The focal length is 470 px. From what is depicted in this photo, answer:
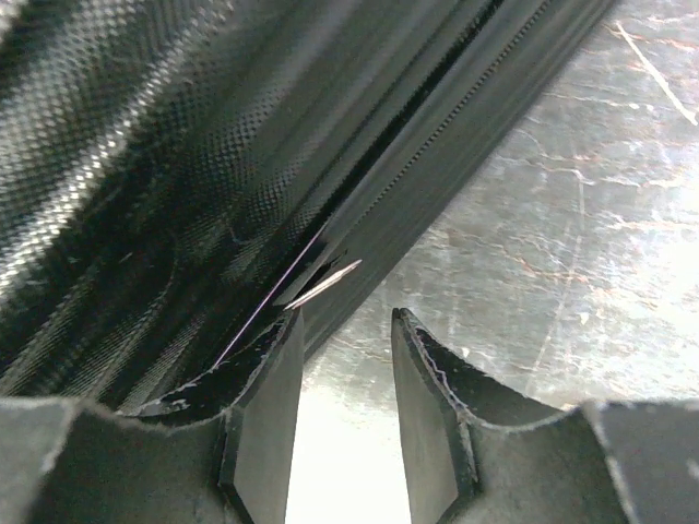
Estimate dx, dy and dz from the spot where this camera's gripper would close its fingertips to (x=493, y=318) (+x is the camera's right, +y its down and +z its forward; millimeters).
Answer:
(73, 11, 86)

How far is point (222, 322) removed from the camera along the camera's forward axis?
0.419ft

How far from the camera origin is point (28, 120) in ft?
0.236

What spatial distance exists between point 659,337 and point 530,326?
0.055 m

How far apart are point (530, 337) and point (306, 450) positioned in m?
0.128

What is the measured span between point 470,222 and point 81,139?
0.204 meters

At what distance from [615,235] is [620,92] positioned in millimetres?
77

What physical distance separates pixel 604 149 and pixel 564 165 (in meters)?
0.021

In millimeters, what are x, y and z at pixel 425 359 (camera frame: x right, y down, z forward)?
(16, 20, 99)

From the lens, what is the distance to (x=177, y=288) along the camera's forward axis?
10.7 centimetres

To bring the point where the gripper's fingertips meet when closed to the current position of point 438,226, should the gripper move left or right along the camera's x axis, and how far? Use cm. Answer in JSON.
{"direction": "right", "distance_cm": 4.9}

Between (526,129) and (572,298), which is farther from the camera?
(526,129)

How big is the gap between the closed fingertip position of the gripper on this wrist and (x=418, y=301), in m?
0.106

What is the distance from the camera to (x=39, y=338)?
8.8 cm

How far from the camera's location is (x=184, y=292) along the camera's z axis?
0.110 metres

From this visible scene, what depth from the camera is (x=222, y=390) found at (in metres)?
0.083

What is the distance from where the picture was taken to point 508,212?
24.5cm

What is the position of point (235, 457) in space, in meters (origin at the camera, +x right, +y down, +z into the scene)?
(-0.015, 0.026, 0.063)

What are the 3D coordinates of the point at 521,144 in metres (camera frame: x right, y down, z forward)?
(0.092, -0.063, 0.251)

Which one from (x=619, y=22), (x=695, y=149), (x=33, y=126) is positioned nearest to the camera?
(x=33, y=126)

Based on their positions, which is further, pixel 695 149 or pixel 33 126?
pixel 695 149

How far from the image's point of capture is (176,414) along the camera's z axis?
0.069 meters

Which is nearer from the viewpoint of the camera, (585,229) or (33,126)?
(33,126)

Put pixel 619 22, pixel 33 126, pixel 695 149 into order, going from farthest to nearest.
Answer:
pixel 619 22 → pixel 695 149 → pixel 33 126

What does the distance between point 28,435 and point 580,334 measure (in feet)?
0.761

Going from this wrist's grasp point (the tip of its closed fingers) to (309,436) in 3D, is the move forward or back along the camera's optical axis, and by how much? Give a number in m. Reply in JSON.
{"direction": "forward", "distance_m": 0.099}

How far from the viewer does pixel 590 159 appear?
0.239 metres
